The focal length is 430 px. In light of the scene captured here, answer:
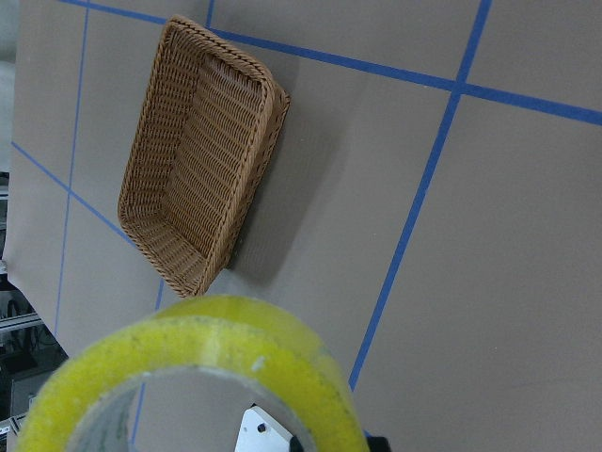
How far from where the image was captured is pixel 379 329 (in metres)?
0.49

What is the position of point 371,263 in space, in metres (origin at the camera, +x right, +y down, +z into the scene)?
(0.078, 0.043, 0.487)

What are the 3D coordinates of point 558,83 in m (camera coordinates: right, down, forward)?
(0.212, -0.116, 0.357)

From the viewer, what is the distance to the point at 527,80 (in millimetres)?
372

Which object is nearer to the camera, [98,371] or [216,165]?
[98,371]

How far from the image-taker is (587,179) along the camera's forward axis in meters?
0.35

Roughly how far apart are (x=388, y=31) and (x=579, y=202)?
249mm

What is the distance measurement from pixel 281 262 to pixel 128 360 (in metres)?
0.46

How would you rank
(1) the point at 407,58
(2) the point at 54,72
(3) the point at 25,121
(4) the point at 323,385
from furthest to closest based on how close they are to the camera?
1. (3) the point at 25,121
2. (2) the point at 54,72
3. (1) the point at 407,58
4. (4) the point at 323,385

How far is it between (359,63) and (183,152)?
0.33 m

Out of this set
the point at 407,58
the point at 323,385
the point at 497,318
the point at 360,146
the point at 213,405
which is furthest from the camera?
the point at 213,405

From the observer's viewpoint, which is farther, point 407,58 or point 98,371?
point 407,58

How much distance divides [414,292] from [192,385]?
0.46 m

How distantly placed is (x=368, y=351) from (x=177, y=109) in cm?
44.6

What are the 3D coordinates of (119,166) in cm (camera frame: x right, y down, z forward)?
(-35.1, -11.3, 84.0)

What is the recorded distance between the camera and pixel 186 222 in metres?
0.69

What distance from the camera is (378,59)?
46.2 centimetres

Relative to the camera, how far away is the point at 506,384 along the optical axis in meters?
0.40

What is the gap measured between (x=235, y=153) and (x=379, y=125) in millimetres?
223

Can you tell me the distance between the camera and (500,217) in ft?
1.29

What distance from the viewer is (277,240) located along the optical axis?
578 millimetres

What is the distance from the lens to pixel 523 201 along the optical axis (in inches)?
15.01

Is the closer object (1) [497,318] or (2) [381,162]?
(1) [497,318]
